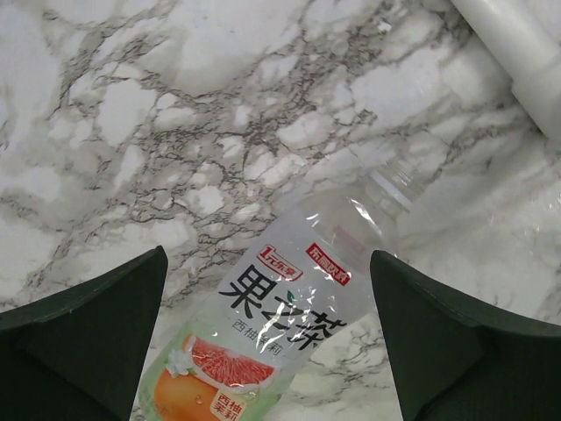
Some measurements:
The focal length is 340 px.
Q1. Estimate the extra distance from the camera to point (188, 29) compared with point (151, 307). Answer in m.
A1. 0.117 metres

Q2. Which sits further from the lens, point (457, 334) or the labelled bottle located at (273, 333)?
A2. the labelled bottle located at (273, 333)

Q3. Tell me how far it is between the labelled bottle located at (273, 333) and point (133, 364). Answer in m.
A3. 0.081 metres

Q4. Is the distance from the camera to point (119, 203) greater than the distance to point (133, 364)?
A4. yep

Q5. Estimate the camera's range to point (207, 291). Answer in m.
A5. 0.282 metres

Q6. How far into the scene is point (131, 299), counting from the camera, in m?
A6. 0.115 metres

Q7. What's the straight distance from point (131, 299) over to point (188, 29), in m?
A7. 0.213 metres

